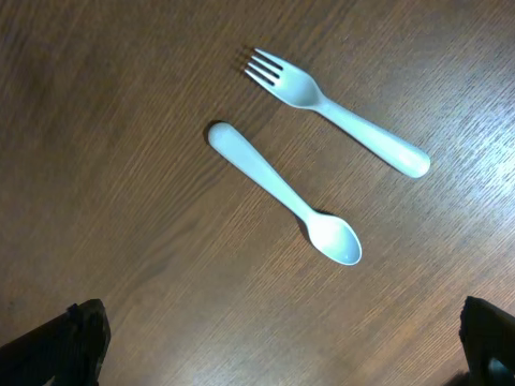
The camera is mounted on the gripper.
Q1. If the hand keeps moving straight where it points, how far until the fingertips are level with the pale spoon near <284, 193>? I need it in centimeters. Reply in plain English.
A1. The approach depth from the fingertips to the pale spoon near <284, 193> is about 18.2 cm.

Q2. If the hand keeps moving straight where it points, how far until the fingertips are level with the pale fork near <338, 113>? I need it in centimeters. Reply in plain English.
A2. The approach depth from the fingertips to the pale fork near <338, 113> is about 18.7 cm.

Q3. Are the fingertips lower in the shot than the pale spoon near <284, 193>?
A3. Yes.

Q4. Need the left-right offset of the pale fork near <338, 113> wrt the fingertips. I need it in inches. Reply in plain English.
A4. The TCP must translate sideways to align with the pale fork near <338, 113>, by 1.8 in right.

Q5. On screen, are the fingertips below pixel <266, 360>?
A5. No.

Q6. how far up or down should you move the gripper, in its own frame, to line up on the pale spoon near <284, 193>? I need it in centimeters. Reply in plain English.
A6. The TCP, moving up or down in the gripper's own frame to center on the pale spoon near <284, 193>, needs to go 4.6 cm down.

